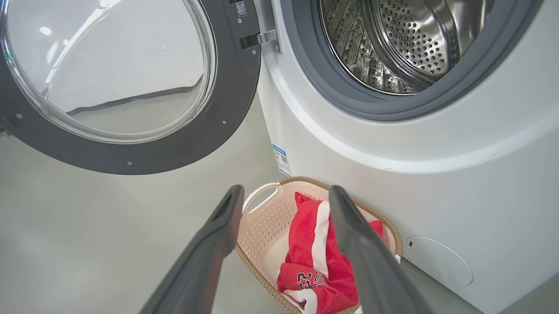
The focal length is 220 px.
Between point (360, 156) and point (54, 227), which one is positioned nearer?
point (360, 156)

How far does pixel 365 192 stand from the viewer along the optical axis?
0.40 meters

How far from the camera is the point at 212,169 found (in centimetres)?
82.6

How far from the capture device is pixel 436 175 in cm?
27.3

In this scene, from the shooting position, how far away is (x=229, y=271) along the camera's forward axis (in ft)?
1.59

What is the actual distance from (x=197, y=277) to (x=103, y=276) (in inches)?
27.38

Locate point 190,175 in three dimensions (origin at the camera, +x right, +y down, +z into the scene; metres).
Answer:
(-0.344, 0.072, 0.819)

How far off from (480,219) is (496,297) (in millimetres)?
142

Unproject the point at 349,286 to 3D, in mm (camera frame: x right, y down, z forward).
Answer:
(105, 197, 322)

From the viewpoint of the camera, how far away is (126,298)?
473 millimetres

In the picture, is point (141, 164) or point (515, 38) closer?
point (515, 38)

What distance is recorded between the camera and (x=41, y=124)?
1.075 ft

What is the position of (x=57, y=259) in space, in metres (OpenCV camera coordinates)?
(-0.665, 0.305, 0.600)

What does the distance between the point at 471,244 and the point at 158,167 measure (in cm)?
56.3

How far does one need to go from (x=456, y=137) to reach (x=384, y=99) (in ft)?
0.35

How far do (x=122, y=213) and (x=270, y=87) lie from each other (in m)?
0.66

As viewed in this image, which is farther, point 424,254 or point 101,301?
point 101,301

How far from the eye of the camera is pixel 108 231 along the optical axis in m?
0.65

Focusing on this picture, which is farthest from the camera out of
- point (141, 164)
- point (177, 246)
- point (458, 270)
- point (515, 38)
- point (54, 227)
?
point (54, 227)

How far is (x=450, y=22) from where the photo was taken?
16.92 inches

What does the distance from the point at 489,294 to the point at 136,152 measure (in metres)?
0.64

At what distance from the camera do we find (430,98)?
249 millimetres

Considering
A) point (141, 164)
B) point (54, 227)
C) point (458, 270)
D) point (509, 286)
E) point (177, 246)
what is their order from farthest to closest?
1. point (54, 227)
2. point (177, 246)
3. point (141, 164)
4. point (458, 270)
5. point (509, 286)
